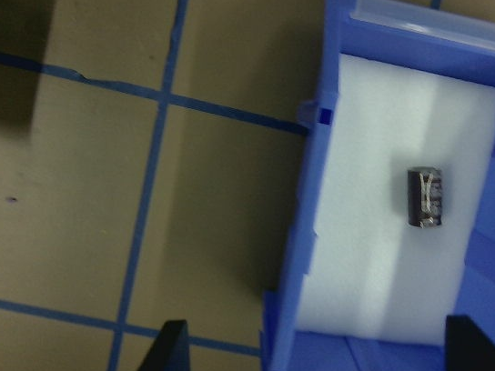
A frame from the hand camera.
Grasp planning: width of the capacitor, in m? Reply in plain English.
To fit around the capacitor, the fingers should spread 0.032 m.
Compute the real length of the capacitor. (in m) Reply in plain English.
Based on the photo, the length of the capacitor is estimated at 0.060 m.
Estimate the distance from the camera to the capacitor. (in m) Reply in plain English.
Measured from the camera, the capacitor is 0.407 m away.
